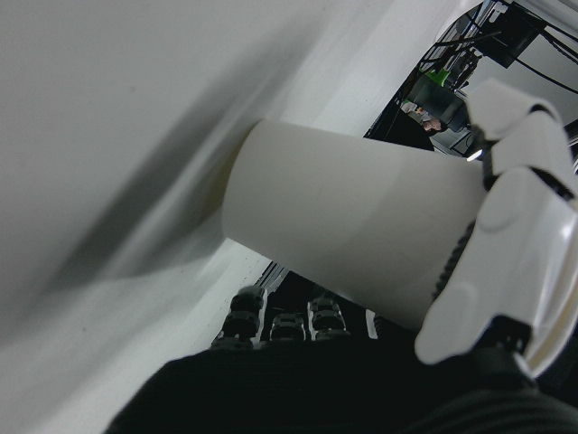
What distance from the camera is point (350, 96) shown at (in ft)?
0.984

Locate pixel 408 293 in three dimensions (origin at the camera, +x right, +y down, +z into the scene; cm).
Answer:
(3.4, 2.1, 12.2)

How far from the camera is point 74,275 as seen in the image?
0.113 metres

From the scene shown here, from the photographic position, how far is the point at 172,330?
273mm

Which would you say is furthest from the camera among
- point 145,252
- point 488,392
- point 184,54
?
point 145,252

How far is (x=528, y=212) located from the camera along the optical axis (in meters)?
0.079

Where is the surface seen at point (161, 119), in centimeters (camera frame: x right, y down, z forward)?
(-3.1, -2.4, 10.1)

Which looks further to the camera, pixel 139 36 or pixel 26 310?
pixel 26 310

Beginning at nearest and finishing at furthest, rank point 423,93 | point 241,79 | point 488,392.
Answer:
point 488,392
point 241,79
point 423,93

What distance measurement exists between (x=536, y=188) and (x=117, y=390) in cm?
24.3

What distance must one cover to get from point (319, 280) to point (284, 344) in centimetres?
4.9

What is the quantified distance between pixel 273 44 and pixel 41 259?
8.9cm

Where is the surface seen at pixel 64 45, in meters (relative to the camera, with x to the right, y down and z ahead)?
(-0.035, -0.027, 0.064)

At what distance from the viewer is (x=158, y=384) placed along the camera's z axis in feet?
0.293

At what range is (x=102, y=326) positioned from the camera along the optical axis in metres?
0.156

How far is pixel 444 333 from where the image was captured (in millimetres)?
79

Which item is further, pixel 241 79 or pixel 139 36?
pixel 241 79

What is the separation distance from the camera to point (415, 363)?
0.282 feet

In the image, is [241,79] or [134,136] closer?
[134,136]

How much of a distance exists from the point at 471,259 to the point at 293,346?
0.042 m

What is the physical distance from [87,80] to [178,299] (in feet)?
0.581

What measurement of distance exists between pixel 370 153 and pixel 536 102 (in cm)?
4.9

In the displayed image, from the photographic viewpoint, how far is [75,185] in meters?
0.088
